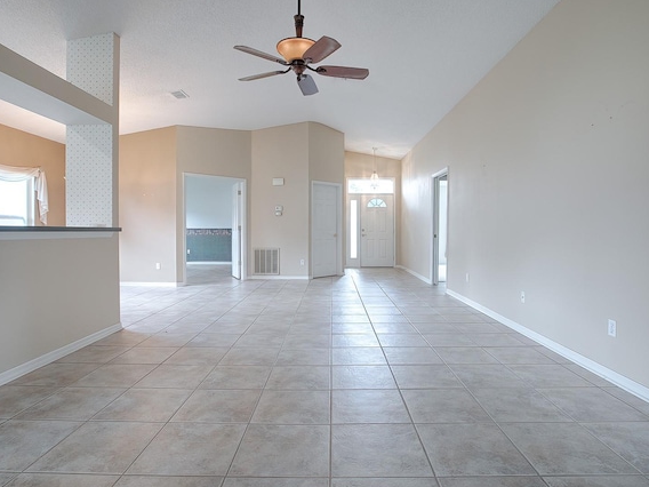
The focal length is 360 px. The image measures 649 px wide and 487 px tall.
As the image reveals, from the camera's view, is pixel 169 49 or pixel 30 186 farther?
pixel 30 186

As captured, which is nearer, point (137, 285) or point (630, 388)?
point (630, 388)

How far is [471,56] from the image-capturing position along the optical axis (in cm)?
378

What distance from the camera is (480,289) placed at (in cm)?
438

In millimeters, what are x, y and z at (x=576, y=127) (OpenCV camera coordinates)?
(1895, -872, 2643)

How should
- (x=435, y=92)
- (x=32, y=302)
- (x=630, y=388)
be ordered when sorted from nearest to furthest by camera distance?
(x=630, y=388) → (x=32, y=302) → (x=435, y=92)

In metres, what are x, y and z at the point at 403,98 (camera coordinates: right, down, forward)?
(1.17, -2.12, 5.21)

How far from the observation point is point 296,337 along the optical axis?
11.1 ft

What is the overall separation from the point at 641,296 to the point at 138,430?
9.50 feet

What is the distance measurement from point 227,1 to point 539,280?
11.8ft

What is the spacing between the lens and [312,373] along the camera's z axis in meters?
2.55

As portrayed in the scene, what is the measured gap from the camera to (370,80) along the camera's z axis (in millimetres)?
4675

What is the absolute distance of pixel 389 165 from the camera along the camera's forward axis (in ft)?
31.0

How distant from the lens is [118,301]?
3709mm

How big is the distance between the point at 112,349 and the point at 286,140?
4987mm

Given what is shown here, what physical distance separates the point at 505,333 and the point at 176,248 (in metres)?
5.24

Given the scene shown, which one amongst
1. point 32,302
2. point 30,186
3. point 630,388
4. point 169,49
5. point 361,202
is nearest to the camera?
point 630,388

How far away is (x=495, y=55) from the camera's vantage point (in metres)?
3.72

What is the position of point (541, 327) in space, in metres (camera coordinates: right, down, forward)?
(1.90, 0.73, 3.14)

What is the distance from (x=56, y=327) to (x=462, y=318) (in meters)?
3.82

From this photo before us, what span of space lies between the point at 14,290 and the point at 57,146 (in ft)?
18.2

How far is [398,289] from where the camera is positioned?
5955 millimetres
